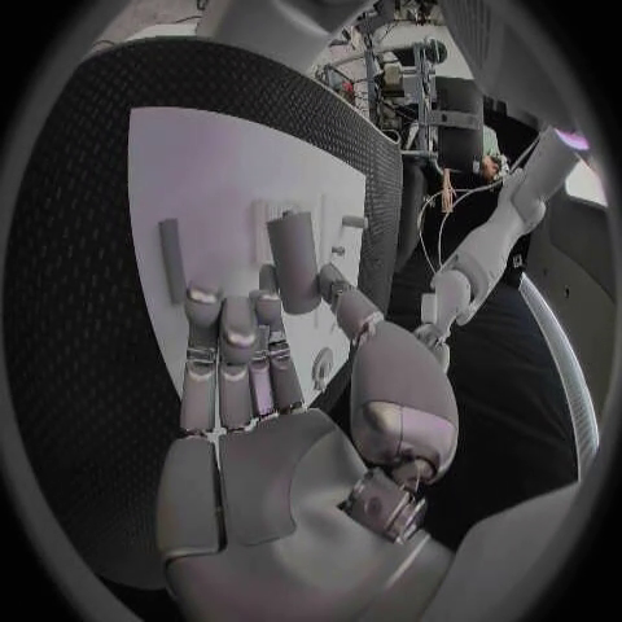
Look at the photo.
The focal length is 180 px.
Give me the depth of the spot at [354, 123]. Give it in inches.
The depth is 9.7 inches.
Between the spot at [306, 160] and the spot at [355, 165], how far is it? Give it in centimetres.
14.8 centimetres
